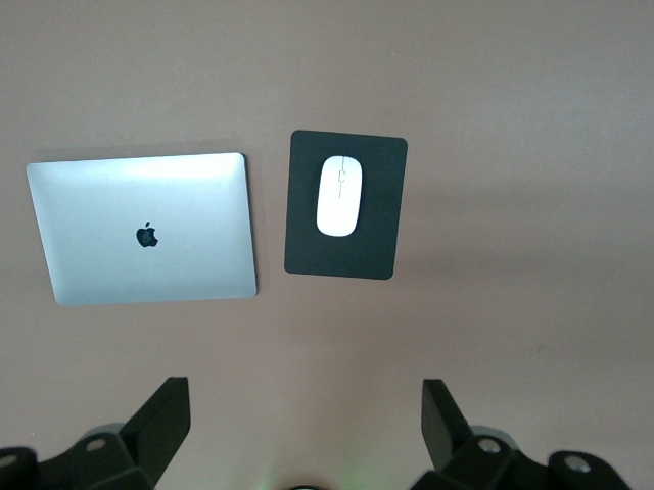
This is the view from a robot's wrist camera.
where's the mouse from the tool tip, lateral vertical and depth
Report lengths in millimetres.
That's 26 mm to the right, 129 mm up and 394 mm forward.
